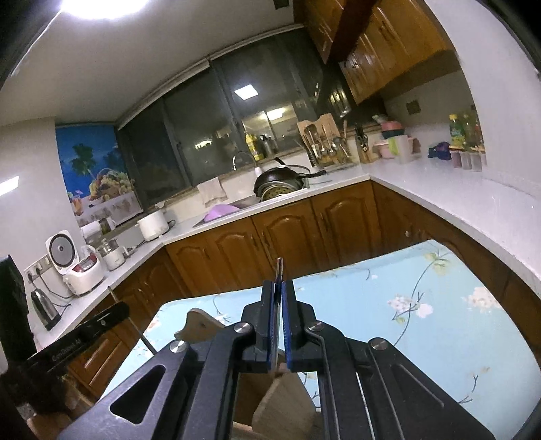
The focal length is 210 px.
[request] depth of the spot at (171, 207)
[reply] 185cm
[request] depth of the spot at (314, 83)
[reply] 144cm
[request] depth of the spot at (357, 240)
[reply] 116cm
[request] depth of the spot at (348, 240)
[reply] 117cm
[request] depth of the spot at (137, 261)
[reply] 109cm
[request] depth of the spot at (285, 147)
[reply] 164cm
